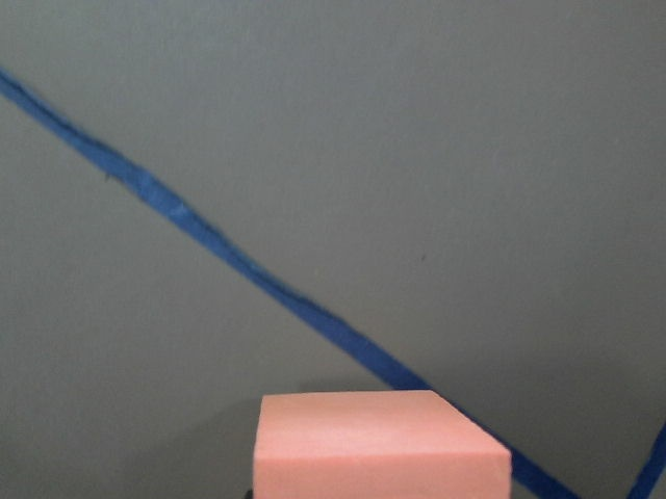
- distance camera to pixel 125,426: 17 cm
- lens-to-pixel 228,324 distance: 18 cm
- Euclidean distance pixel 178,139 to pixel 456,181: 11 cm
- pixel 353,372 observed depth: 19 cm
- Euclidean distance pixel 252,67 to pixel 353,372: 13 cm
- distance camera to pixel 456,181: 20 cm
- measured depth of pixel 301,222: 19 cm
- camera range to pixel 252,67: 19 cm
